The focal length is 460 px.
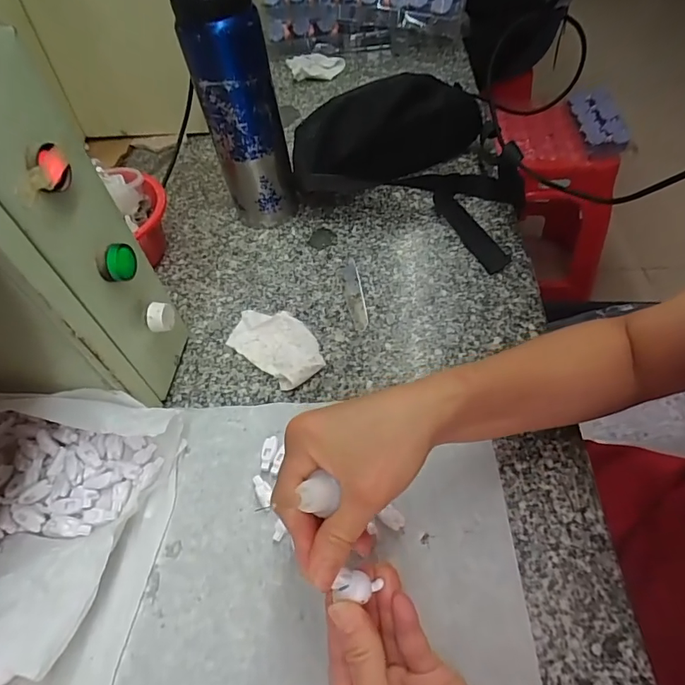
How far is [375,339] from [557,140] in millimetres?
909

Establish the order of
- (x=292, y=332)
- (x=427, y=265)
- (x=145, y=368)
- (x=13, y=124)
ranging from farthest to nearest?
(x=427, y=265) > (x=292, y=332) > (x=145, y=368) > (x=13, y=124)

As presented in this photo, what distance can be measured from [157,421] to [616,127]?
111.8cm

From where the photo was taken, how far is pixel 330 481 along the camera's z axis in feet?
0.80

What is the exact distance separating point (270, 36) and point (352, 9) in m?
0.17

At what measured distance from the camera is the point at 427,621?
30.9 centimetres

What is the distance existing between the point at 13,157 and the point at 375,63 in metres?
0.77

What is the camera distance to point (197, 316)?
0.50 metres

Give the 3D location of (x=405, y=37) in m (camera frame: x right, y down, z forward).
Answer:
(0.118, -0.572, 0.860)

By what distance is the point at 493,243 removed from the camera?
1.708 feet

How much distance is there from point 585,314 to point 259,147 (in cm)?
88.5

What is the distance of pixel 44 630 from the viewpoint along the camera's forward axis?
0.955 ft

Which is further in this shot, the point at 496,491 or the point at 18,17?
the point at 18,17

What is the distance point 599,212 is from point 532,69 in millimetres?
447

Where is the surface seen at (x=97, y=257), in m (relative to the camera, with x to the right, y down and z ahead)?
(-0.179, -0.062, 0.337)

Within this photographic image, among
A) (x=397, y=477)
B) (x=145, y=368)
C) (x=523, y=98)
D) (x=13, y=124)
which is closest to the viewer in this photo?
(x=397, y=477)

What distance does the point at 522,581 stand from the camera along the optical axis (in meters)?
0.32

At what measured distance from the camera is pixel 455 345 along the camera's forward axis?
0.45 meters

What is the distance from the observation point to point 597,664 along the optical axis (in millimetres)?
288

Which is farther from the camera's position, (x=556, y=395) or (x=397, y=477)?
(x=556, y=395)

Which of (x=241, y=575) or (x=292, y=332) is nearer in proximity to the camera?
(x=241, y=575)

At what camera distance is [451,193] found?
22.67 inches

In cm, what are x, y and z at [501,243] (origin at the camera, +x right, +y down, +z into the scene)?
(18.1, -11.3, 52.6)
